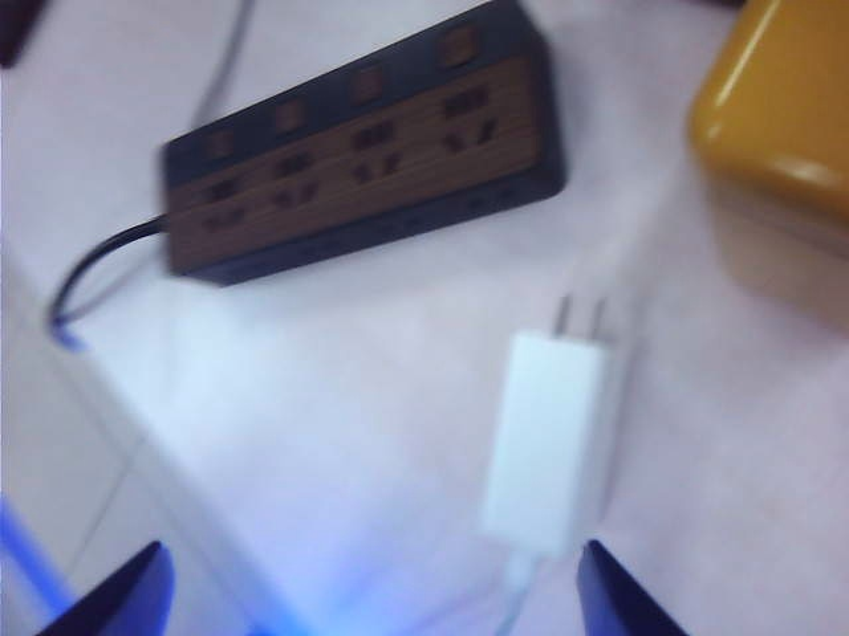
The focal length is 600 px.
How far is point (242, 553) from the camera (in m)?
0.299
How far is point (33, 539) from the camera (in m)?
0.417
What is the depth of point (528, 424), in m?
0.196
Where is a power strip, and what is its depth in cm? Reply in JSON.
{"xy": [431, 133], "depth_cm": 23.5}
